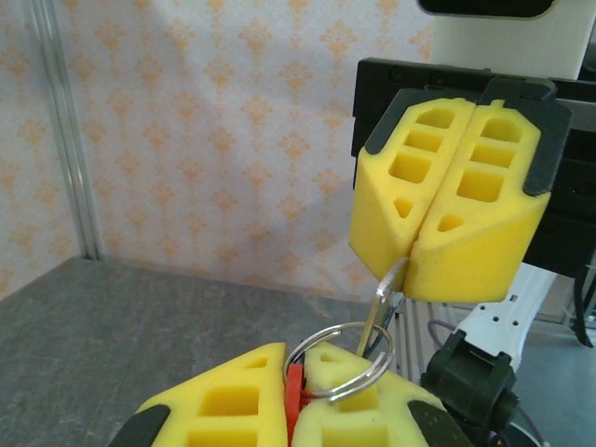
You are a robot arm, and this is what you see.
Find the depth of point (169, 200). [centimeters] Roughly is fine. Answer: ~79 centimeters
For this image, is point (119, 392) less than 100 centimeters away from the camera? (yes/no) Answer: yes
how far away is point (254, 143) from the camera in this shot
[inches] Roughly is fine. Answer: ~27 inches
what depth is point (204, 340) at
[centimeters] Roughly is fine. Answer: ~60 centimeters
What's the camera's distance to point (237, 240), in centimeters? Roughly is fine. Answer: ~79 centimeters
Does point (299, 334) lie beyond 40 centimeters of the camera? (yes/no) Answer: yes
